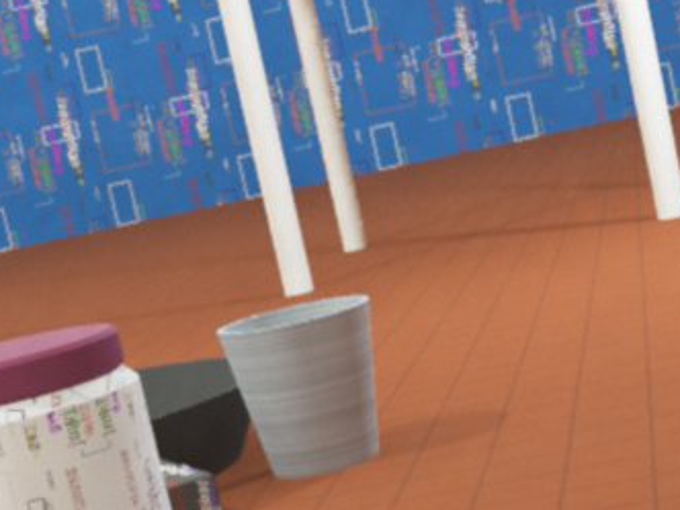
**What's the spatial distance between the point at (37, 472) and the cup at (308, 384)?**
11.1 in

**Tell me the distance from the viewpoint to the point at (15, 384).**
23.4 in

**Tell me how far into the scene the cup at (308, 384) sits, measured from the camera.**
33.9 in

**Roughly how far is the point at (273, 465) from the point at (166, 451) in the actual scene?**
2.1 in

